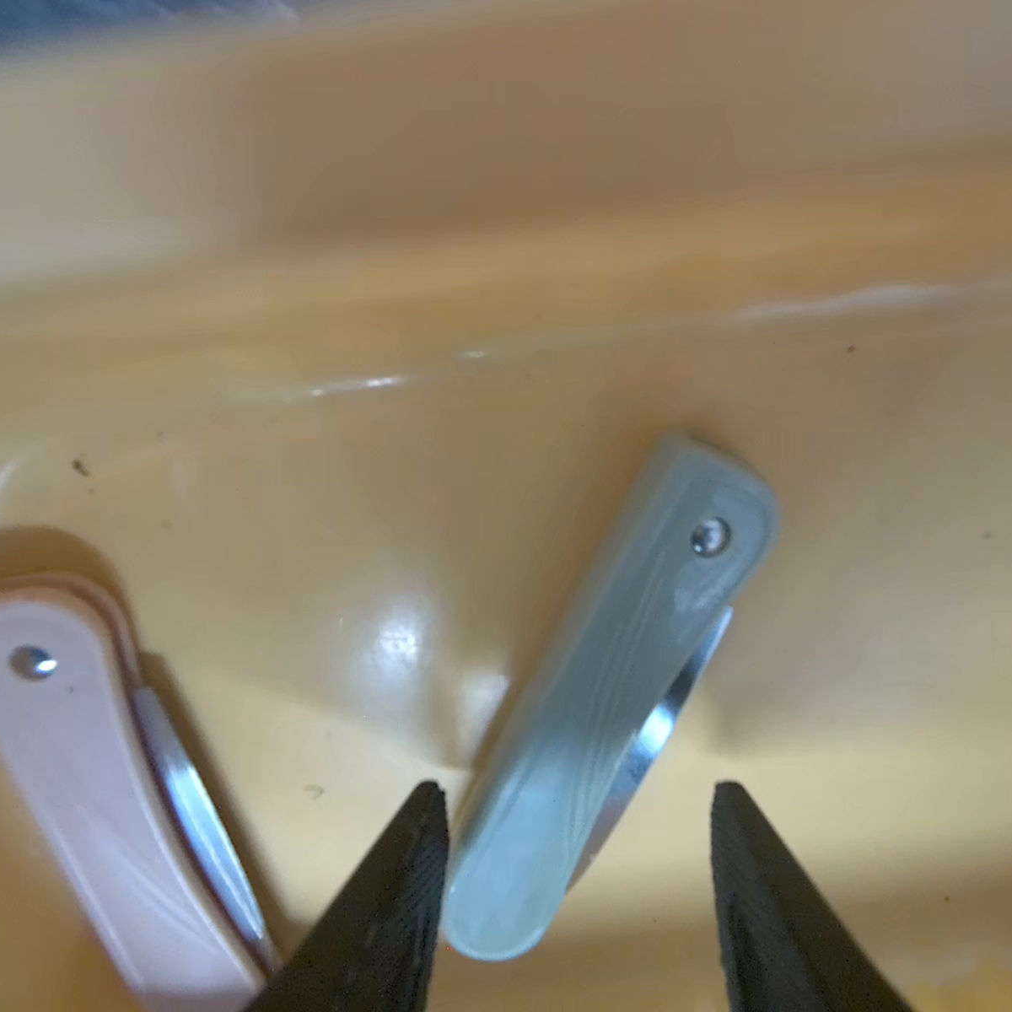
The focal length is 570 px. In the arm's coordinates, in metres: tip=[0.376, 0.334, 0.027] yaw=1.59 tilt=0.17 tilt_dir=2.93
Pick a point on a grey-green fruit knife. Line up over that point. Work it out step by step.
Grey-green fruit knife: at (581, 702)
Going straight down, the gripper lands at: (573, 802)
Error right in the image ≈ 0.001 m
Error up in the image ≈ 0.019 m
Image right, in the arm's axes = (cos(yaw), sin(yaw)) = (cos(1.59), sin(1.59)) = (-0.019, 1.000)
Image up, in the arm's axes = (-sin(yaw), cos(yaw)) = (-1.000, -0.019)
Move = error right · image right + error up · image up = 0.001 · (-0.019, 1.000) + 0.019 · (-1.000, -0.019) = (-0.019, 0.001) m
Goal = tip + move = (0.376, 0.334) + (-0.019, 0.001) = (0.357, 0.335) m
Distance to move = √((-0.019)² + 0.001²) = 0.019 m
Lined up before the move (within 0.02 m)? 0.019 < 0.02, so yes
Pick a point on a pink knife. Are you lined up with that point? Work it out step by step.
Pink knife: at (72, 773)
Going straight down, the gripper lands at: (573, 802)
Error right in the image ≈ -0.085 m
Error up in the image ≈ 0.006 m
Image right, in the arm's axes = (cos(yaw), sin(yaw)) = (cos(1.59), sin(1.59)) = (-0.019, 1.000)
Image up, in the arm's axes = (-sin(yaw), cos(yaw)) = (-1.000, -0.019)
Move = error right · image right + error up · image up = -0.085 · (-0.019, 1.000) + 0.006 · (-1.000, -0.019) = (-0.004, -0.085) m
Goal = tip + move = (0.376, 0.334) + (-0.004, -0.085) = (0.372, 0.249) m
Distance to move = √((-0.004)² + (-0.085)²) = 0.085 m
Lined up (within 0.02 m)? 0.085 ≥ 0.02, so no
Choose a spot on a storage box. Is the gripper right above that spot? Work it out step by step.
Storage box: at (978, 421)
Going straight down, the gripper lands at: (573, 802)
Error right in the image ≈ 0.065 m
Error up in the image ≈ 0.061 m
Image right, in the arm's axes = (cos(yaw), sin(yaw)) = (cos(1.59), sin(1.59)) = (-0.019, 1.000)
Image up, in the arm's axes = (-sin(yaw), cos(yaw)) = (-1.000, -0.019)
Move = error right · image right + error up · image up = 0.065 · (-0.019, 1.000) + 0.061 · (-1.000, -0.019) = (-0.062, 0.064) m
Goal = tip + move = (0.376, 0.334) + (-0.062, 0.064) = (0.314, 0.398) m
Distance to move = √((-0.062)² + 0.064²) = 0.089 m
Lined up (within 0.02 m)? 0.089 ≥ 0.02, so no
